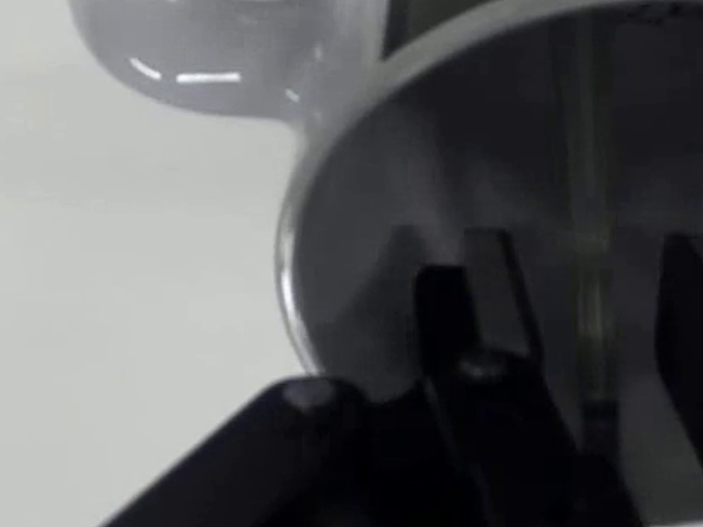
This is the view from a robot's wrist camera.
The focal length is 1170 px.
The range from the camera to pixel column 226, row 260 is 279 mm.
The depth at pixel column 326, row 67 is 139 mm.
Seen from the camera, pixel column 34, row 314 lies at a depth of 295 mm.
Measured from the camera, the closer of pixel column 186, row 384 and pixel column 415, row 40 is pixel column 415, row 40.
Comparing pixel column 24, row 289 with pixel column 52, row 82, the nearer to the camera is pixel column 52, row 82.
Measured in 3D, the distance from pixel column 186, row 384 to pixel column 34, row 314 is 43 mm.
